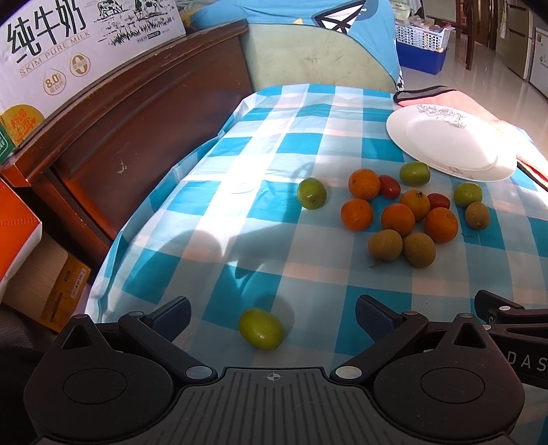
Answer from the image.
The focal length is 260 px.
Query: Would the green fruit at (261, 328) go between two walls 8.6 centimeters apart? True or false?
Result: True
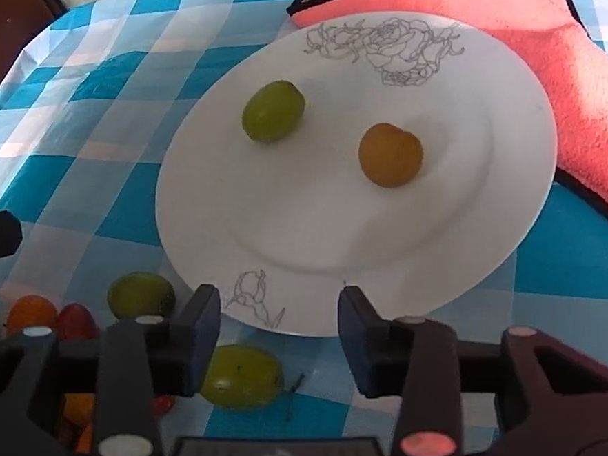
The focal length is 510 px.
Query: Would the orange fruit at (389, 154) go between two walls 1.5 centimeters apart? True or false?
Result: False
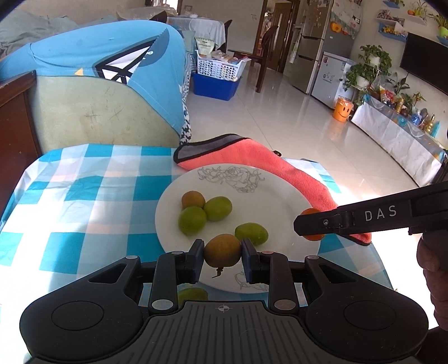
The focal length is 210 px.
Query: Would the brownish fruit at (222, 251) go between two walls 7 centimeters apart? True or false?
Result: True
